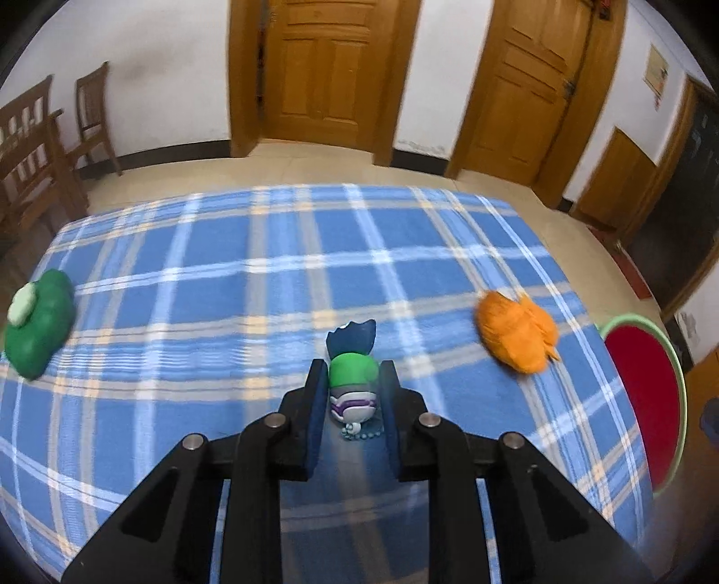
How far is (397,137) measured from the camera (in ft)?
4.553

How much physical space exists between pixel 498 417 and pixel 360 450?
0.078 metres

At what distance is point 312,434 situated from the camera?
75 mm

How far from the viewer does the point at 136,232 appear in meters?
0.186

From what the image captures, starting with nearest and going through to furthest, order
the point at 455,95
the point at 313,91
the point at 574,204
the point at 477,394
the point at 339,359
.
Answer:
the point at 339,359
the point at 477,394
the point at 455,95
the point at 313,91
the point at 574,204

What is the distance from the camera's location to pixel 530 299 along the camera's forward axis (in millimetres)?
179

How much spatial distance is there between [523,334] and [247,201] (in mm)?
236

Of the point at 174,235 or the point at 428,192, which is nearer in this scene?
the point at 174,235

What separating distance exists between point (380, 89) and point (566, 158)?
4.579 ft

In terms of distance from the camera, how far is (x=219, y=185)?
124.7cm

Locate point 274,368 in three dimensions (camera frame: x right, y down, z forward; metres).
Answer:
(-0.042, 0.036, 0.135)

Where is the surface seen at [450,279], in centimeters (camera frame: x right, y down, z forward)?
(6.8, -1.3, 19.1)

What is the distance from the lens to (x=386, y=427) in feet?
0.282

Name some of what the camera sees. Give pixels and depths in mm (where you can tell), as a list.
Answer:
- white cap [22, 304]
- blue plaid tablecloth [270, 279]: 171 mm

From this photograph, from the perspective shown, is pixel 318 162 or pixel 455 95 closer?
pixel 455 95

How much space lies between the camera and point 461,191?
148.8cm

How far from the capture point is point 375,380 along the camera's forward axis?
10.9 cm

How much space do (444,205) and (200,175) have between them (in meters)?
1.575
